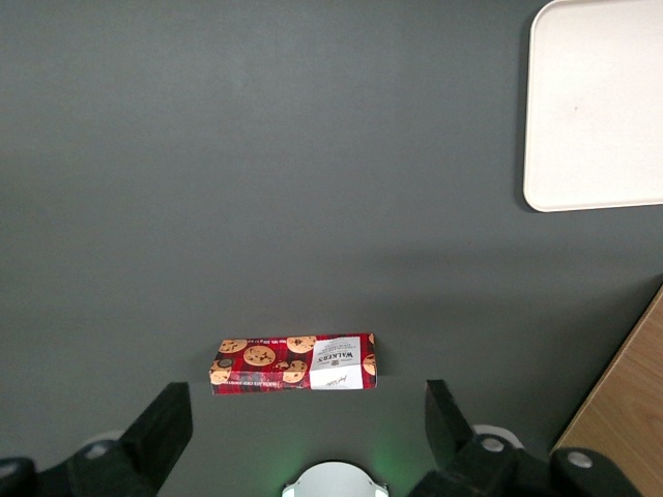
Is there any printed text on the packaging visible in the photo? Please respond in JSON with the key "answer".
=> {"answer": "yes"}
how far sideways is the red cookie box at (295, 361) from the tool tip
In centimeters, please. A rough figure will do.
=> 4 cm to the left
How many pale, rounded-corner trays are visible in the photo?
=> One tray
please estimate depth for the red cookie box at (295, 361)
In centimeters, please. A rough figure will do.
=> Approximately 59 cm
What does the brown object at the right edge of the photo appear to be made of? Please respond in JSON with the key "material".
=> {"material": "wood"}
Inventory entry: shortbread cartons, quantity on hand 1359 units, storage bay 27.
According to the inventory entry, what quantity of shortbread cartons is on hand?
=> The quantity on hand is 1359 units.
